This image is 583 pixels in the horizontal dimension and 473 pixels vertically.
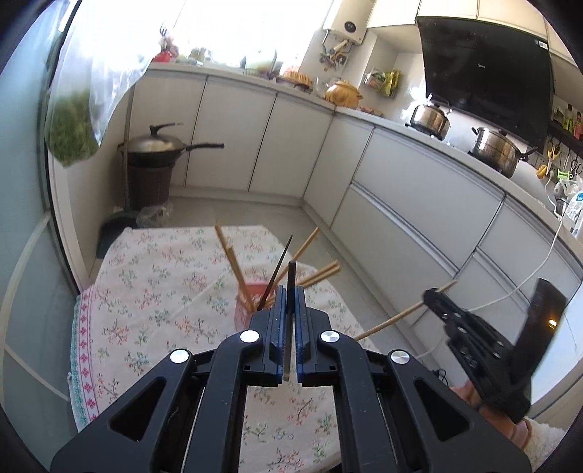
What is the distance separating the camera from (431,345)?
27.23 inches

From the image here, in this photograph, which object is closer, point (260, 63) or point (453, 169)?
point (453, 169)

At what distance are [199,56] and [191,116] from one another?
0.727m

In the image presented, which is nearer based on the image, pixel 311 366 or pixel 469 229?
pixel 311 366

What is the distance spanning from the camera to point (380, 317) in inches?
36.72

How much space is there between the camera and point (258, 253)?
0.611 m

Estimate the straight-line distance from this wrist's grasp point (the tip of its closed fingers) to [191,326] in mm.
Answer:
334

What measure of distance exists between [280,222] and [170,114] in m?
0.907

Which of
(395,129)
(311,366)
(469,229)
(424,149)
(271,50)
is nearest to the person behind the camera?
(311,366)

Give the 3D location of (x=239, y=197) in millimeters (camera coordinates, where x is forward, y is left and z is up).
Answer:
(1402, 333, 259)

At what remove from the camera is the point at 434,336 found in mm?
687

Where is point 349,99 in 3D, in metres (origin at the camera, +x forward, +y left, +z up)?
(1.153, -0.352, 0.848)

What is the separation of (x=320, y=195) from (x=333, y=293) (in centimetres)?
92.4

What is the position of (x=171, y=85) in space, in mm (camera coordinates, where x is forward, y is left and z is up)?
(813, 600, 764)

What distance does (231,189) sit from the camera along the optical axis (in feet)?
4.389

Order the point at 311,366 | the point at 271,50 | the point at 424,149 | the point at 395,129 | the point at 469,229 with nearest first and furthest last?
the point at 311,366 < the point at 469,229 < the point at 424,149 < the point at 395,129 < the point at 271,50

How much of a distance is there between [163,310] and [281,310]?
384 millimetres

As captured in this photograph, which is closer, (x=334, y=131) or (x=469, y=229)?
(x=469, y=229)

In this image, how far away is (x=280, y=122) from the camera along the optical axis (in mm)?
1179

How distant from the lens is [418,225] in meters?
0.803

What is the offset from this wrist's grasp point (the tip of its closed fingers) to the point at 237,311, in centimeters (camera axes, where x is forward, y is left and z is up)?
(26.5, 10.2, -10.3)

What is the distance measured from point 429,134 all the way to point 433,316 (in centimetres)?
90.1

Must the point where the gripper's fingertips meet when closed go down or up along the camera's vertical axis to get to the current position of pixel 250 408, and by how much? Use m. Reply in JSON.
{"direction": "down", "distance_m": 0.238}

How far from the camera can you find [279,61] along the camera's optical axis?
1293 mm

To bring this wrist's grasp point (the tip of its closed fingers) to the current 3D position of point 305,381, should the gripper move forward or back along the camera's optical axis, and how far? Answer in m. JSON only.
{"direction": "back", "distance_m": 0.064}

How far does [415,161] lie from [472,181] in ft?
0.901

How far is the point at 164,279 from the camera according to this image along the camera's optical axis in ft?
1.408
